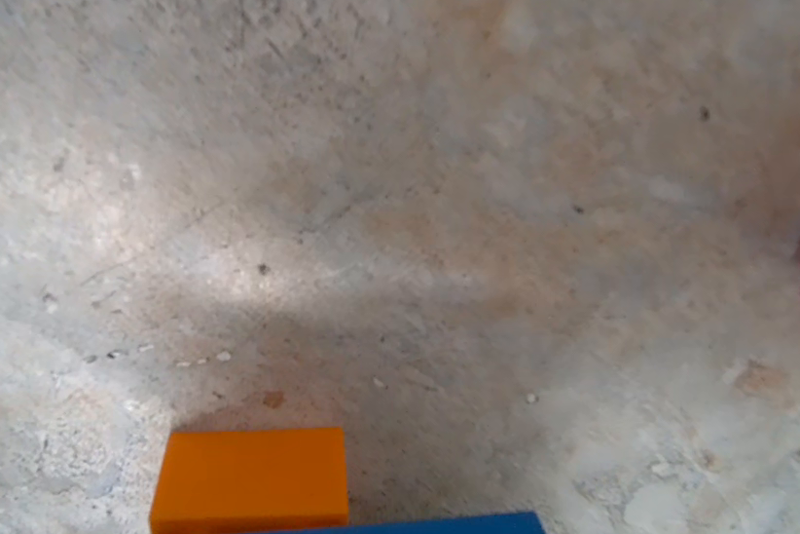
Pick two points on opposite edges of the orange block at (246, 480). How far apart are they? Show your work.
Real size ≈ 3.1 cm
Endpoints: (157, 486), (347, 474)
Apparent size = √((347 − 157)² + (486 − 474)²) = 190 px
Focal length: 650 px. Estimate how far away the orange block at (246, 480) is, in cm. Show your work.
Distance = focal length × real size ÷ apparent size = 650 × 3.1 ÷ 190 = 10.6 cm
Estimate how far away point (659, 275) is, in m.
0.110
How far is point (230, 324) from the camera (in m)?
0.112
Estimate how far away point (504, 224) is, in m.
0.105
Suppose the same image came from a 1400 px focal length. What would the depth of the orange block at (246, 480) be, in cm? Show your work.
Distance = focal length × real size ÷ apparent size = 1400 × 3.1 ÷ 190 = 22.8 cm
